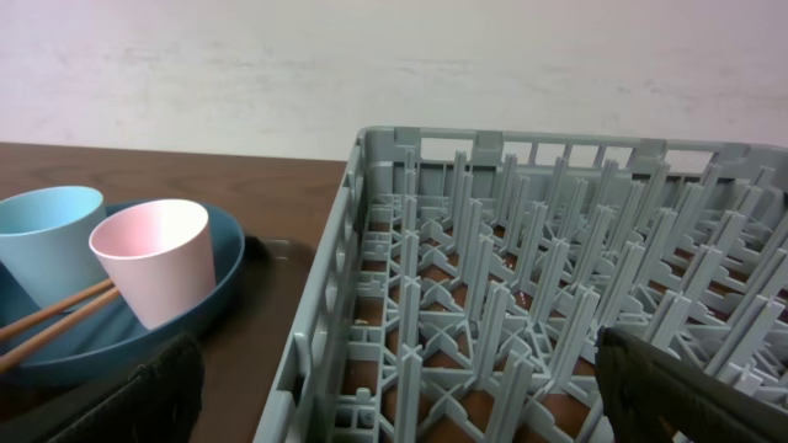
Prompt: If the pink cup stays perfectly still, does the gripper have to move to the right to line up with it? Answer in JSON.
Response: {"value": false}

Prompt: With respect to the picture, does the blue plate located at x=94, y=339 head down or up to reach the pink cup? Answer in JSON.
Response: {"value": "up"}

Prompt: Is moving left what the blue plate located at x=94, y=339 must do to come in line with the stationary gripper? Answer in JSON.
Response: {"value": false}

